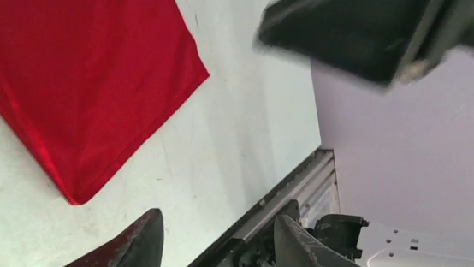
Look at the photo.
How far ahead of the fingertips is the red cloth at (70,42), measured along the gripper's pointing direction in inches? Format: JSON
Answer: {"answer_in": 8.0}
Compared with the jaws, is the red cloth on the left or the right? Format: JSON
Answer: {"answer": "left"}
